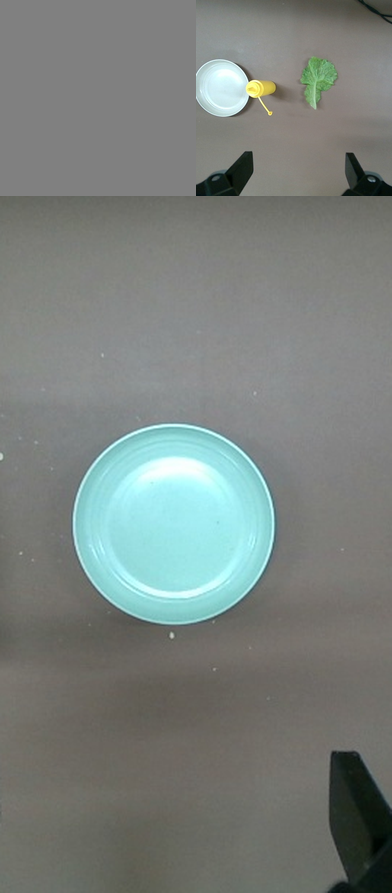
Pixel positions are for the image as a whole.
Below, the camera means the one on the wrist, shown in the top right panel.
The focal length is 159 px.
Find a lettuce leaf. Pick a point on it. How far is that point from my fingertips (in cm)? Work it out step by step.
Where the fingertips would meet: pixel (300, 156), depth ≈ 16.4 cm
Lettuce leaf: pixel (318, 79), depth ≈ 53.2 cm
Ahead = object depth − fingertip depth = 53.2 − 16.4 = 36.8 cm
Right of the fingertips ≈ 3.5 cm
Down from the fingertips ≈ -12.3 cm
Straight-line distance = √(ahead² + right² + down²) = √(36.8² + 3.5² + (-12.3)²) = 39.0 cm
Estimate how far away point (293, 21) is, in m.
0.535
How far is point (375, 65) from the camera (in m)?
0.541
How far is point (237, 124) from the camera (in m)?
0.582
